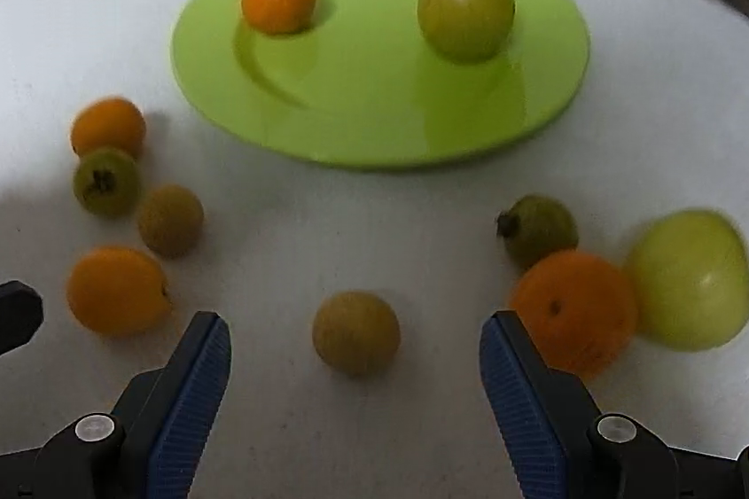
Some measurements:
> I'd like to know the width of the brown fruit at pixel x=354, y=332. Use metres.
roughly 0.028 m
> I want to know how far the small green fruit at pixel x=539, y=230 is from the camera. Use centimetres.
roughly 17.9 cm
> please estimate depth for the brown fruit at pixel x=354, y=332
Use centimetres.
roughly 16.0 cm
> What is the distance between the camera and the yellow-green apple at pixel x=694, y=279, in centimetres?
roughly 14.1 cm
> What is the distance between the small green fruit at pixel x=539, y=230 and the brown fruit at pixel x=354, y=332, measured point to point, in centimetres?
roughly 7.2 cm
